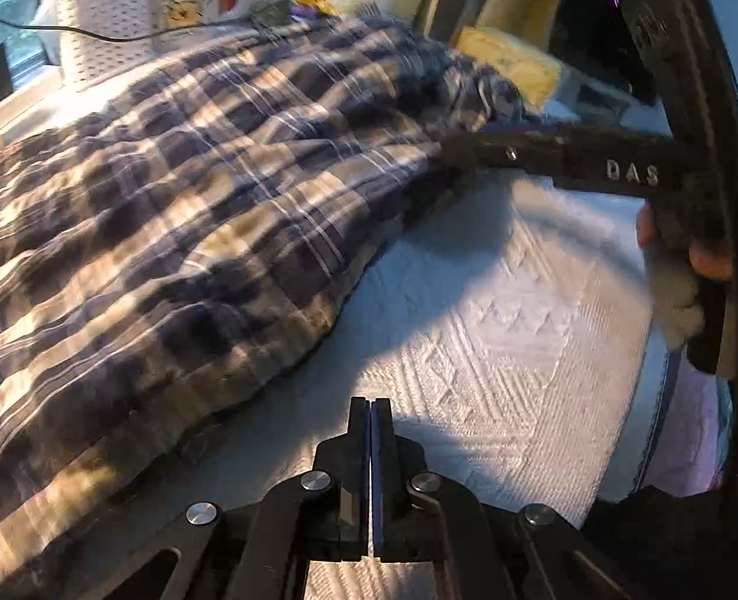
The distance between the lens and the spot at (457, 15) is 317 millimeters.
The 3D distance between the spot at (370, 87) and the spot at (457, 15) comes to 257 millimeters.
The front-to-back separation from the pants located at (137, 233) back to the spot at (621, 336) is 35 millimeters.
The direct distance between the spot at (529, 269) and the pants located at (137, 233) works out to 192 millimeters.
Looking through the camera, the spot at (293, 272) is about 133 millimeters away.
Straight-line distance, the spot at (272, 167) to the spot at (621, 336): 203 millimeters.
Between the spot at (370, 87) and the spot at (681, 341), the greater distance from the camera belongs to the spot at (370, 87).
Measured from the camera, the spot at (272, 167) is 159 millimeters away.
